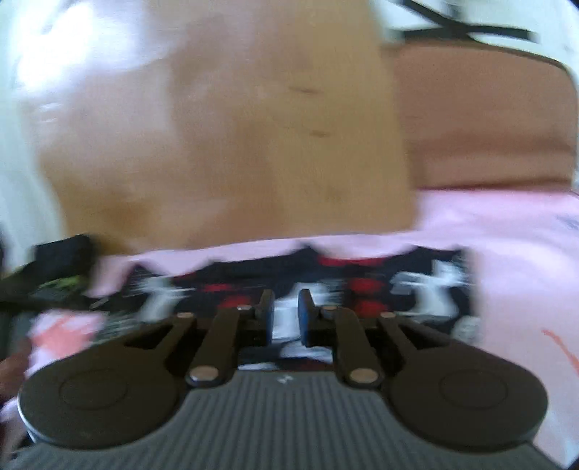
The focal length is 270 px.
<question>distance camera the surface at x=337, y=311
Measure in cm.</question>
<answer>9.6 cm</answer>
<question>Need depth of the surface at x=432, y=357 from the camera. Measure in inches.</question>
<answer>2.5 in</answer>
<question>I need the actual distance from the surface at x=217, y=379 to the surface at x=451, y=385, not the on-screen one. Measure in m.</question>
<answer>0.056 m</answer>
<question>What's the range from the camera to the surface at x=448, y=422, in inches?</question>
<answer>1.6 in</answer>
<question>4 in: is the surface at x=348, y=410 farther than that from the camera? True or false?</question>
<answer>false</answer>
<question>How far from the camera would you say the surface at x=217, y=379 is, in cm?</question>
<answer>5.5 cm</answer>
